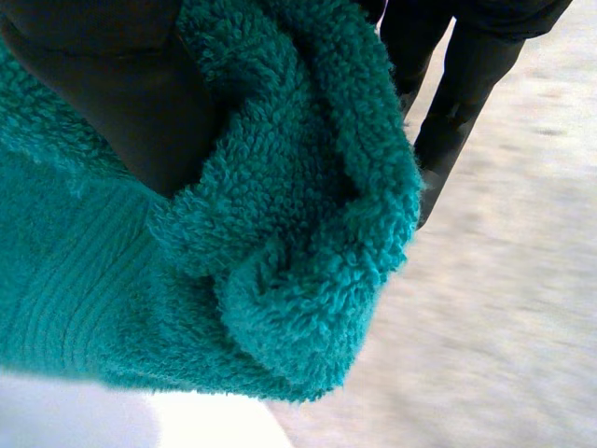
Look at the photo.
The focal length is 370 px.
The z-distance from the camera to the spot at pixel x=447, y=423 is 0.466 m.
The z-distance from the camera to the spot at pixel x=552, y=134 is 0.523 m.
The z-distance from the camera to the spot at pixel x=442, y=332 is 0.493 m.
The z-distance from the camera to the spot at pixel x=537, y=164 is 0.518 m.
The z-distance from the camera to the spot at pixel x=487, y=127 is 0.547 m.
The z-distance from the camera to the spot at pixel x=568, y=106 is 0.528 m.
